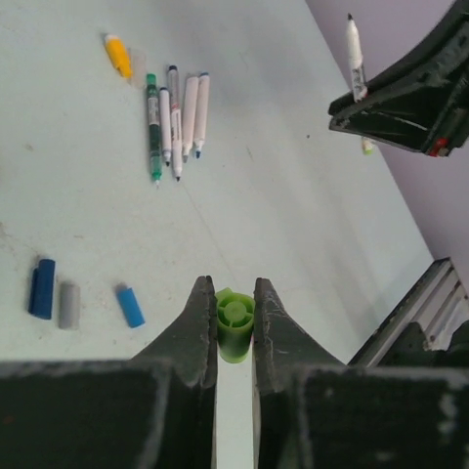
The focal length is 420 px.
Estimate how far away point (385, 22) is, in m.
0.69
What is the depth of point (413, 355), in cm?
52.6
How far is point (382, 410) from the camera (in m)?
0.03
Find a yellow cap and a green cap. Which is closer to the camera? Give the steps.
Yellow cap: pixel (119, 58), depth ≈ 39.1 cm
Green cap: pixel (234, 303), depth ≈ 12.5 cm
Depths: 12.5 < 39.1
Closer to the camera: green cap
